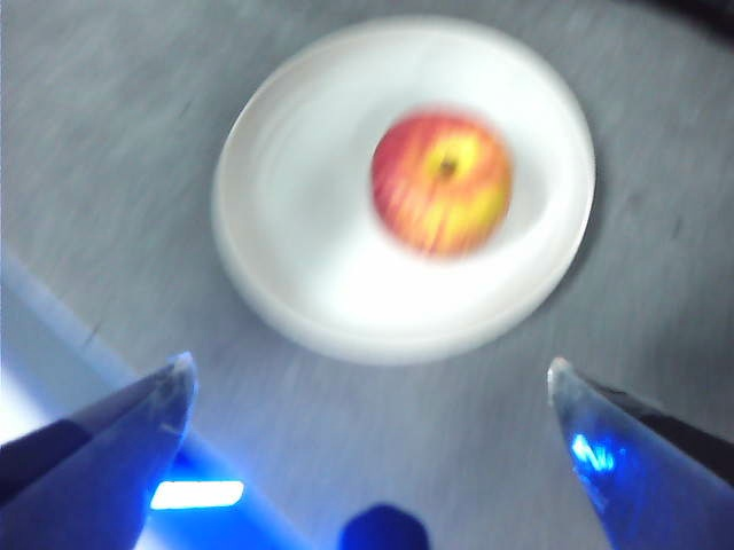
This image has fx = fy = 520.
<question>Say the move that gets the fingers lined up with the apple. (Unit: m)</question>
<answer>Right 0.03 m / up 0.03 m.</answer>
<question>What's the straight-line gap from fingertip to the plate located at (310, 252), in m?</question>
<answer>0.17 m.</answer>
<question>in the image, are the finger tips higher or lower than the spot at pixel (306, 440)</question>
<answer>Higher.</answer>
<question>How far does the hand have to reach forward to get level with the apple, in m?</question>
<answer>0.11 m.</answer>
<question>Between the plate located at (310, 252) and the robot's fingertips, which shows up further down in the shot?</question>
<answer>The robot's fingertips.</answer>
